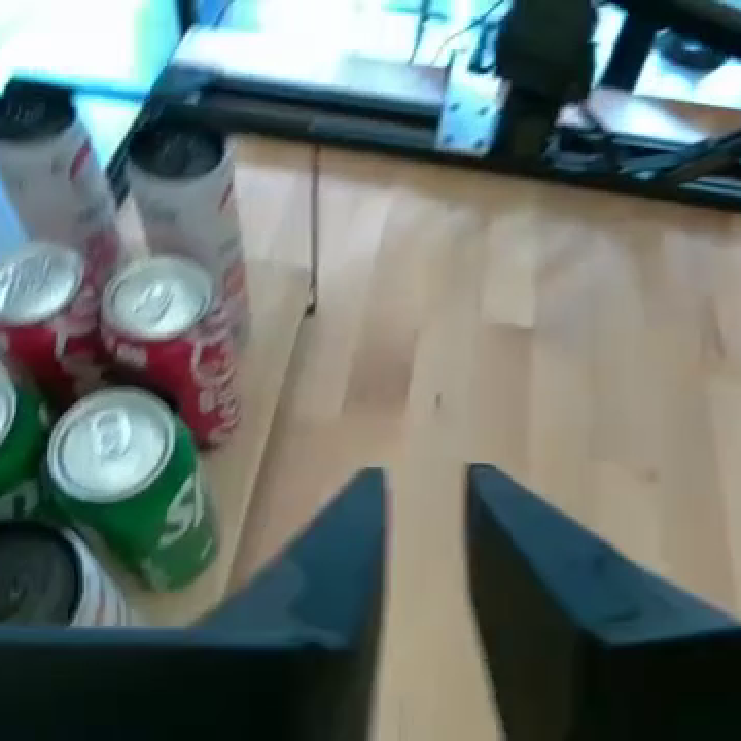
Q1. Is the right half of the image free of the slim silver beverage can near (33, 132)?
A1. yes

Q2. Does the left side of the frame lie nearer to the green can near (122, 453) than the right side does?
A2. yes

Q3. A graduated filter darkens the photo progressively toward its bottom edge. Which of the slim silver beverage can near (33, 132) or the green can near (122, 453) gets darkened more?
A3. the green can

Q4. If someone accidentally deleted half the image and the slim silver beverage can near (33, 132) vanished, which half went, right or left?
A4. left

